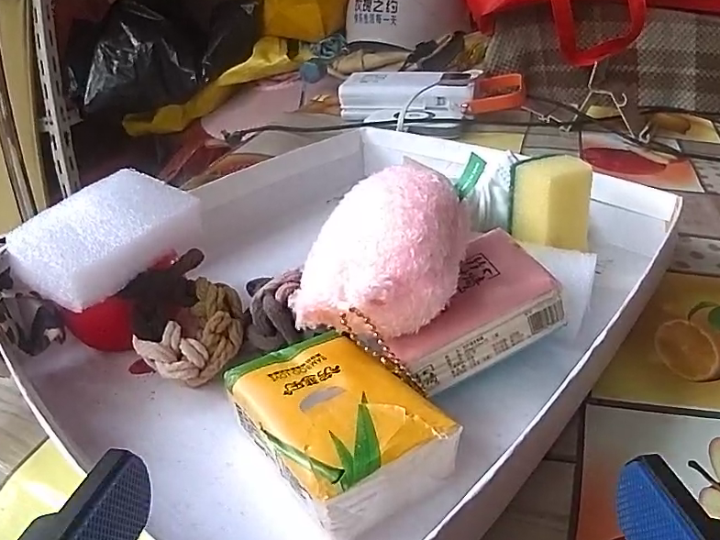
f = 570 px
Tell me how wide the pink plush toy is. 53 mm
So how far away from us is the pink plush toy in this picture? 183 mm
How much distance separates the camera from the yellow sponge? 270 mm
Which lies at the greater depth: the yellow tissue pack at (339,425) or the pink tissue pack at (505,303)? the pink tissue pack
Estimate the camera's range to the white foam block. 216 mm
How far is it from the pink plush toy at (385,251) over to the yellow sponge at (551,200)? 126 mm
